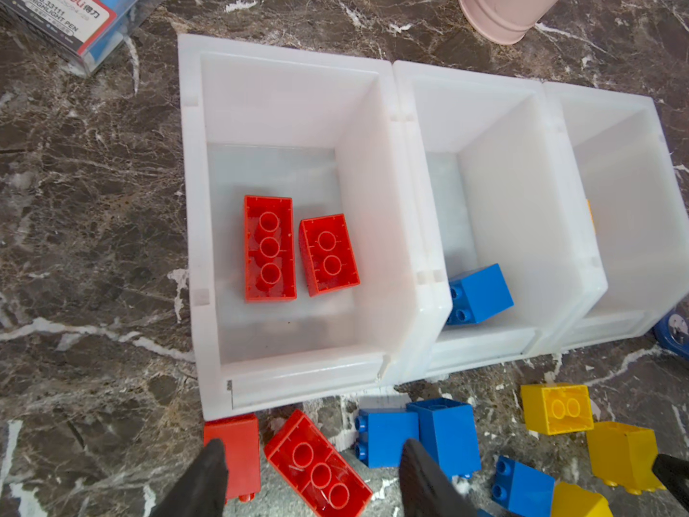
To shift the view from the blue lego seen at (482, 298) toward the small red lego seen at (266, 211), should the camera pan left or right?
left
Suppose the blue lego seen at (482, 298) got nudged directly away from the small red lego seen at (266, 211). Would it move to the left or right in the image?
right
